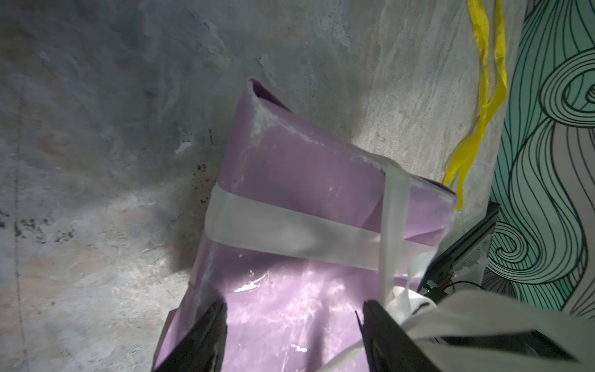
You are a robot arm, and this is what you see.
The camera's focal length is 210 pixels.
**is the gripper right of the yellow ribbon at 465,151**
no

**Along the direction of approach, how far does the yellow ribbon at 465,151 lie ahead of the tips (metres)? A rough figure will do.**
about 0.26 metres

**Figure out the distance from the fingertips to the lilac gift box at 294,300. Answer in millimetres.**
about 17 millimetres

